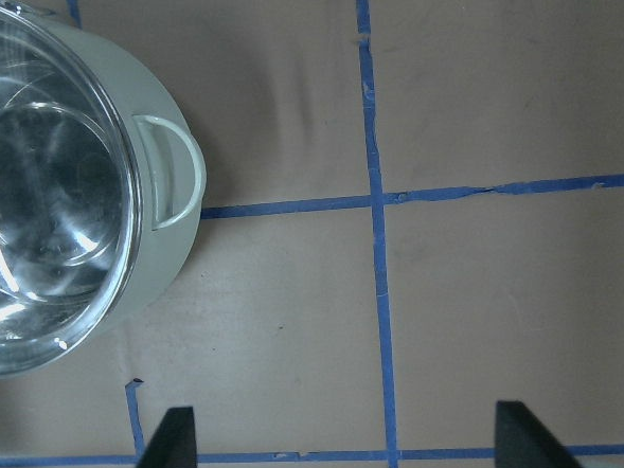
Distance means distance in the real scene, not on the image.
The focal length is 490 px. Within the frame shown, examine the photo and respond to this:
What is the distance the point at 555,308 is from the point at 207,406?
12.79 inches

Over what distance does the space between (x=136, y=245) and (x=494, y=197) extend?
0.280 meters

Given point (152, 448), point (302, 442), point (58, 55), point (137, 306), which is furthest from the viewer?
point (302, 442)

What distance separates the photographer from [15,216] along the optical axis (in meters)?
0.402

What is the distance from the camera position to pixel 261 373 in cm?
45.5

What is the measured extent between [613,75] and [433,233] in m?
0.182

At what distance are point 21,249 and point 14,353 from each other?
4.04 inches

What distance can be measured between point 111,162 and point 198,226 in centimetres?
8.9

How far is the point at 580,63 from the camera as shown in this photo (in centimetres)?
38.3

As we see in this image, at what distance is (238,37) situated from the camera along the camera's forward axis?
404 mm

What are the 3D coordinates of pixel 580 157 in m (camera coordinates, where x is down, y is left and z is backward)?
(-0.061, -0.213, -0.394)

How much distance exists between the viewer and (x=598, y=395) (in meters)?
0.428

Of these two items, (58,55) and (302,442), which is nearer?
(58,55)

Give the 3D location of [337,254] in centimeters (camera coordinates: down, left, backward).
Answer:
(1.8, -2.2, -42.8)

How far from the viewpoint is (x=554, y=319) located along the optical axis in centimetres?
41.9

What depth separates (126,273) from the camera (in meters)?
0.311

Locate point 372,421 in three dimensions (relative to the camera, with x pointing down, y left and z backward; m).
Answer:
(0.173, -0.055, -0.452)

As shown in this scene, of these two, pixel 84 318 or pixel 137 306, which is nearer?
pixel 84 318

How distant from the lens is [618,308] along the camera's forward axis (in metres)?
0.413

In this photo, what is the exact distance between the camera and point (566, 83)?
38.6 cm

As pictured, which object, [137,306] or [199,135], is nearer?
[137,306]

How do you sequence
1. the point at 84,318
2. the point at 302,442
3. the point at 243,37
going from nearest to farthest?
the point at 84,318, the point at 243,37, the point at 302,442

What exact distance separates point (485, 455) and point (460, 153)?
0.898 ft
